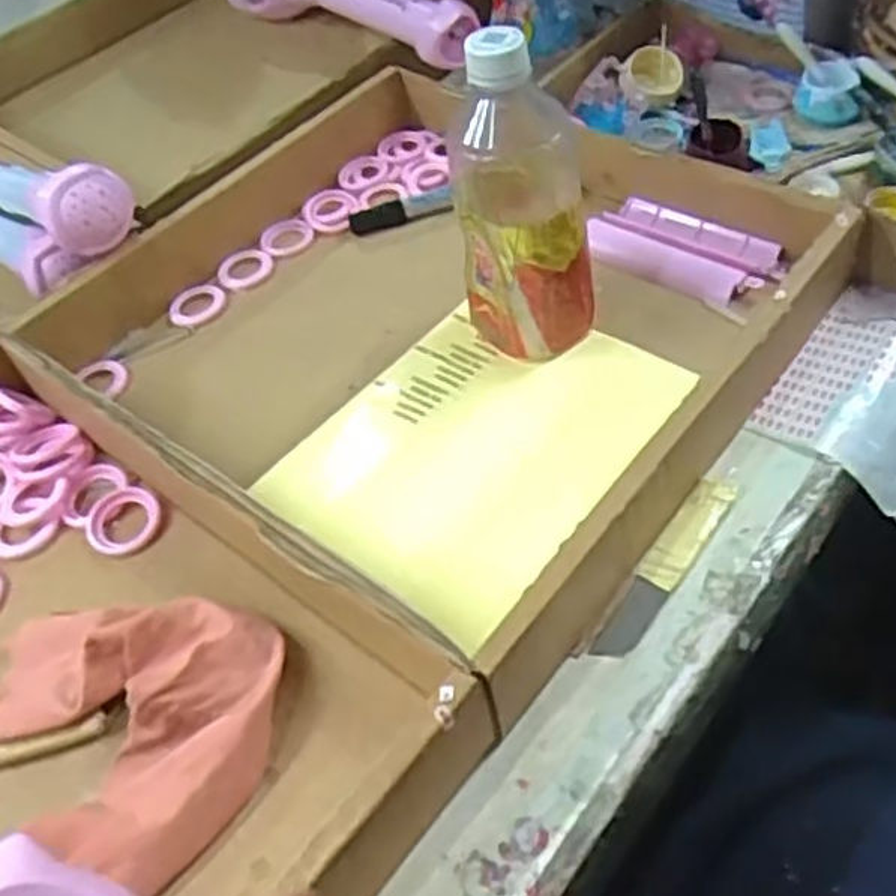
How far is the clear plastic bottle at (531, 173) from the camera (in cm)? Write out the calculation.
Endpoints: (497, 25), (539, 363)
Physical size ≈ 18.5 cm
Size in pixels = √((539 − 497)² + (363 − 25)²) = 341 px
Focal length ≈ 970 px
Depth = focal length × physical size ÷ size in pixels = 970 × 18.5 ÷ 341 = 52.6 cm
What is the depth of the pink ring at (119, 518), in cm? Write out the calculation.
Endpoints: (83, 524), (163, 524)
Physical size ≈ 4.2 cm
Size in pixels = 163 − 83 = 80 px
Depth = focal length × physical size ÷ size in pixels = 970 × 4.2 ÷ 80 = 50.9 cm
